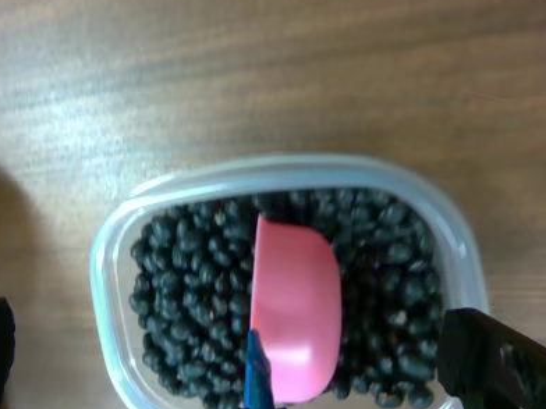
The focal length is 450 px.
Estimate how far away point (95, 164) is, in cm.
28.9
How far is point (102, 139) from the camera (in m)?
0.28
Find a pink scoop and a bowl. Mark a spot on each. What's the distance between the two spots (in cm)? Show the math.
Pink scoop: pixel (295, 291), depth ≈ 15.8 cm
Bowl: pixel (291, 171), depth ≈ 16.9 cm
Gap across the image ≈ 4.2 cm
Depth gap = 16.9 - 15.8 = 1.1 cm
Straight-line distance = √(gap across the image² + depth gap²) = √(4.2² + 1.1²) = 4.3 cm
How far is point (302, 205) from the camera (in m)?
0.20
